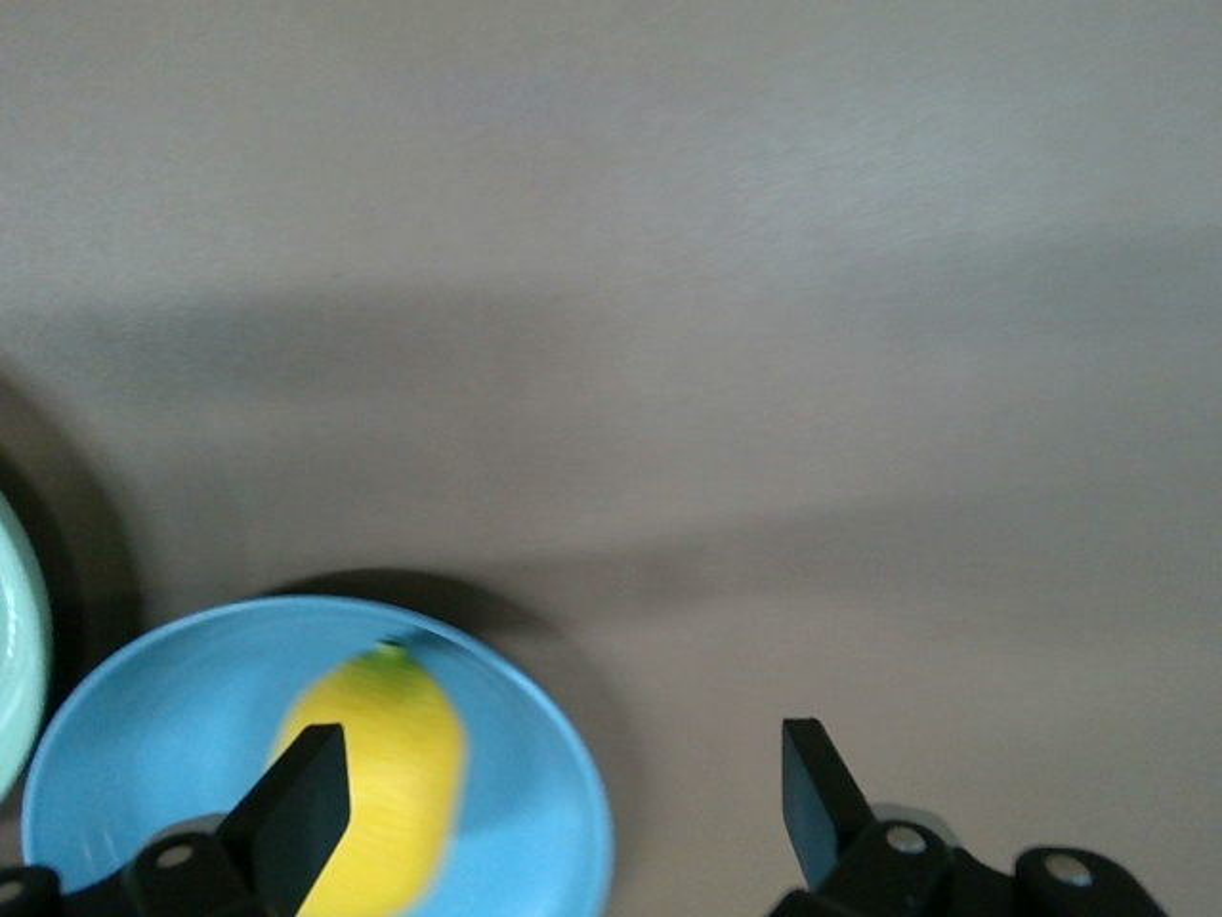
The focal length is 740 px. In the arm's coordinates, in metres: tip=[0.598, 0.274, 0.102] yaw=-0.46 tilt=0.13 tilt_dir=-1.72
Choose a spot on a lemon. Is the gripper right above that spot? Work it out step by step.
Lemon: pixel (373, 776)
Going straight down, the gripper lands at: (570, 558)
Error right in the picture ≈ -0.060 m
Error up in the picture ≈ -0.048 m
Picture right, in the arm's axes = (cos(yaw), sin(yaw)) = (cos(-0.46), sin(-0.46)) = (0.896, -0.444)
Picture up, in the arm's axes = (-sin(yaw), cos(yaw)) = (0.444, 0.896)
Move = error right · picture right + error up · picture up = -0.060 · (0.896, -0.444) + (-0.048) · (0.444, 0.896) = (-0.075, -0.016) m
New position = tip + move = (0.598, 0.274) + (-0.075, -0.016) = (0.523, 0.258) m
Length of the move = √((-0.075)² + (-0.016)²) = 0.077 m
Lined up (within 0.02 m)? 0.077 ≥ 0.02, so no
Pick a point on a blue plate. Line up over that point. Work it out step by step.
Blue plate: pixel (153, 746)
Going straight down, the gripper lands at: (570, 558)
Error right in the picture ≈ -0.147 m
Error up in the picture ≈ -0.059 m
Picture right, in the arm's axes = (cos(yaw), sin(yaw)) = (cos(-0.46), sin(-0.46)) = (0.896, -0.444)
Picture up, in the arm's axes = (-sin(yaw), cos(yaw)) = (0.444, 0.896)
Move = error right · picture right + error up · picture up = -0.147 · (0.896, -0.444) + (-0.059) · (0.444, 0.896) = (-0.158, 0.012) m
New position = tip + move = (0.598, 0.274) + (-0.158, 0.012) = (0.440, 0.286) m
Length of the move = √((-0.158)² + 0.012²) = 0.158 m
Lined up before moving (within 0.02 m)? 0.158 ≥ 0.02, so no
